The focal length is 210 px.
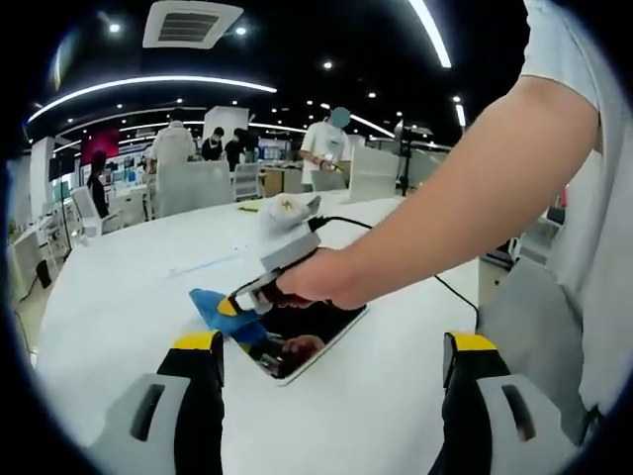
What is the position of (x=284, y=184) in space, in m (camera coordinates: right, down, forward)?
(-1.021, -1.319, 4.580)

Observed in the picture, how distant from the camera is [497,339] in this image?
286 mm

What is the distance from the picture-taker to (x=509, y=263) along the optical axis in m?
2.215

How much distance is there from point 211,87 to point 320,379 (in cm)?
565.7

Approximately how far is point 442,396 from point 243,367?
0.913 ft

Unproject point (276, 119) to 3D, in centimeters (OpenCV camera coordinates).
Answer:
(-160.6, -374.6, 545.9)

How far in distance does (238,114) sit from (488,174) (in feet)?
21.622

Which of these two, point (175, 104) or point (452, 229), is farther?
point (175, 104)

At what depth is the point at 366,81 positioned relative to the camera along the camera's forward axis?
346.5cm

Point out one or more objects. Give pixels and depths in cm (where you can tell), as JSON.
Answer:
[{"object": "dark rectangular mirror", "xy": [315, 334]}, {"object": "black cable", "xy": [348, 222]}, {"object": "white table", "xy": [129, 287]}, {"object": "blue cleaning cloth", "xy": [213, 311], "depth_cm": 27.6}]

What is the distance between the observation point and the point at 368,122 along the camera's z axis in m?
5.400

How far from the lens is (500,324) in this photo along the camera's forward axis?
326 mm

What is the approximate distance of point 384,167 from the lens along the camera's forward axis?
1.538m

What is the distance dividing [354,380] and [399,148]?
91.52 inches

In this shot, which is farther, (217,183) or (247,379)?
(217,183)

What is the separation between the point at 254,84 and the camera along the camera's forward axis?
133.70 inches

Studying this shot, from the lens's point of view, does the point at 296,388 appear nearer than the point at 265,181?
Yes

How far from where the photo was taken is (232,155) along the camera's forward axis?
359.5 centimetres
